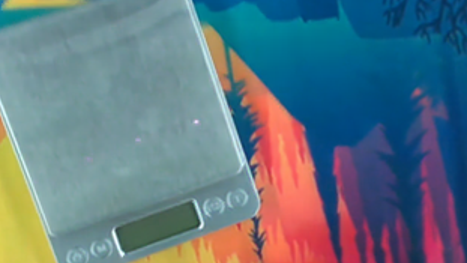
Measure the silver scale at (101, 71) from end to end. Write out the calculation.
Actual size ~ 12.5 cm
Edge pixels: (77, 8), (161, 249)
Apparent size = sqrt((161 - 77)**2 + (249 - 8)**2) = 255 px
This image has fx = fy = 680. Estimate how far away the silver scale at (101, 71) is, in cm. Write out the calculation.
Distance = focal length * actual size / apparent size = 680 * 12.5 / 255 = 33.3 cm
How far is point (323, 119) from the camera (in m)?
0.36
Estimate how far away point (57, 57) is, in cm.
32.7
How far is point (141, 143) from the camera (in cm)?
33.4
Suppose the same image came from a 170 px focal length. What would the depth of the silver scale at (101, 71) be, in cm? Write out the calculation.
Distance = focal length * actual size / apparent size = 170 * 12.5 / 255 = 8.3 cm
